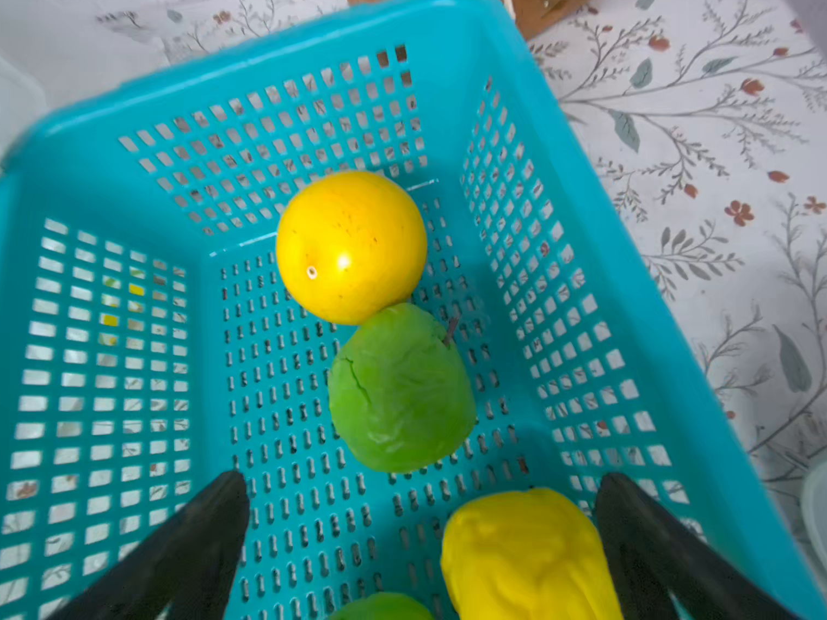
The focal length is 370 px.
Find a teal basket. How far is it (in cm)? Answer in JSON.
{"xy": [245, 51], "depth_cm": 19.1}
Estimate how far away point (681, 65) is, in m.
0.288
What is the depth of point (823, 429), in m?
0.194
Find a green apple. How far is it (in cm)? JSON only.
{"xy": [402, 389], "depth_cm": 17.3}
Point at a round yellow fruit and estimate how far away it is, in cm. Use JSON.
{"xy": [351, 247], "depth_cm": 19.9}
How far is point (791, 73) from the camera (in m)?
0.274
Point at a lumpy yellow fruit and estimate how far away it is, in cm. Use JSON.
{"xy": [528, 555], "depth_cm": 14.0}
